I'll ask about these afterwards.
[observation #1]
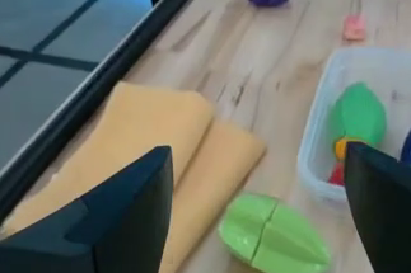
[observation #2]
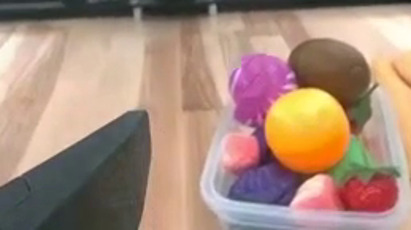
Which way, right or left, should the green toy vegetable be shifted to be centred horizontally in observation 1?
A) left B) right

A

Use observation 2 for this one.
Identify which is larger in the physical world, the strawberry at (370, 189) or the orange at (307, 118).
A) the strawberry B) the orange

B

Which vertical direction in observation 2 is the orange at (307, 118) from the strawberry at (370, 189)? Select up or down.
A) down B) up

B

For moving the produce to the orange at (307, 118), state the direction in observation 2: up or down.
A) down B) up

A

